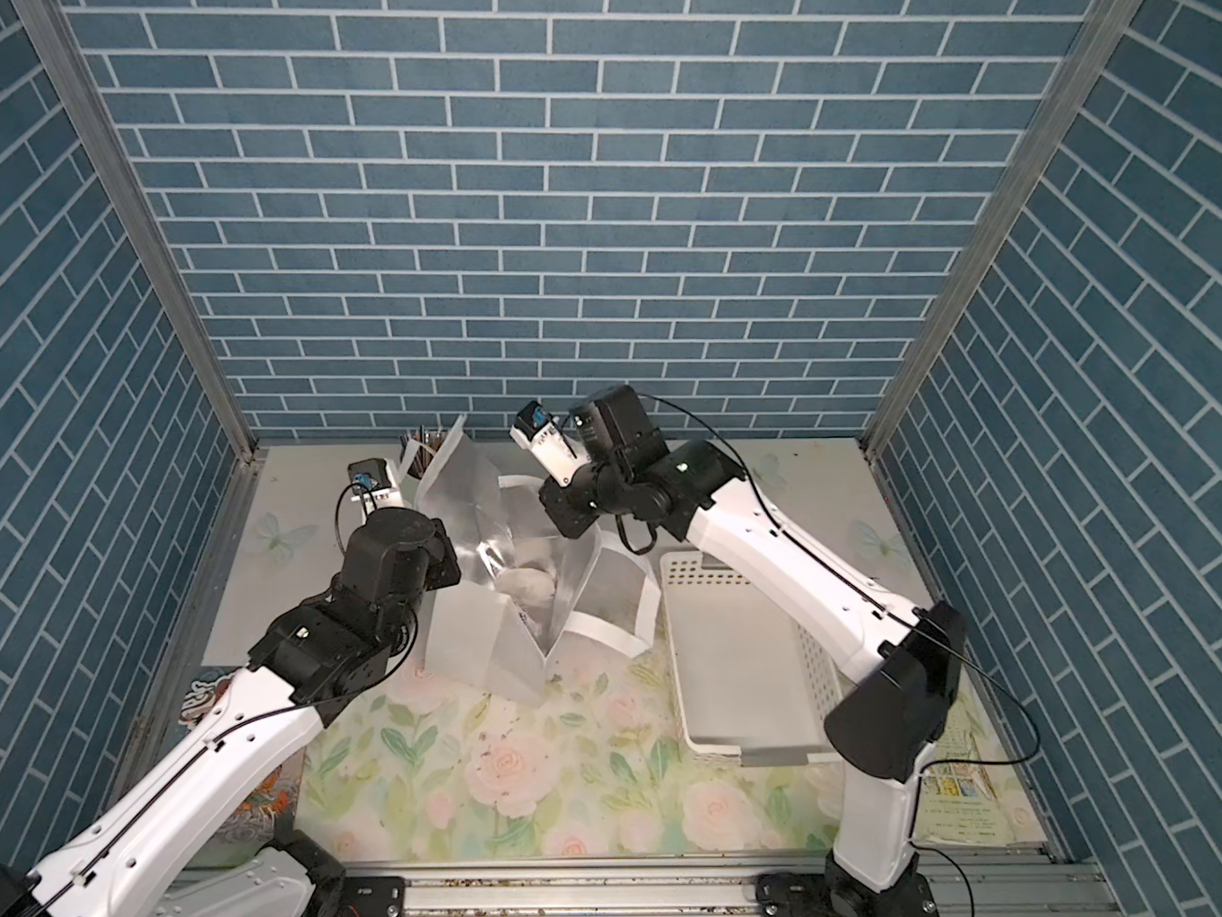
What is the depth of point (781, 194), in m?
0.918
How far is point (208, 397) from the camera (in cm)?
115.0
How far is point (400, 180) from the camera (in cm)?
90.1
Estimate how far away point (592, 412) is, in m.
0.623
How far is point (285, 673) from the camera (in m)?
0.489
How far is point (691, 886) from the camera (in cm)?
78.4
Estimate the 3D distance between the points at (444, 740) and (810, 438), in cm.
87.7
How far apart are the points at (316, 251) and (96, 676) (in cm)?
65.6
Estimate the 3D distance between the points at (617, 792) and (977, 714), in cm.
51.7
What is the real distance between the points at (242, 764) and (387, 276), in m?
0.770
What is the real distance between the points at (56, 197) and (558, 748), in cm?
92.5
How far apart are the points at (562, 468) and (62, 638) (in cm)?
62.8
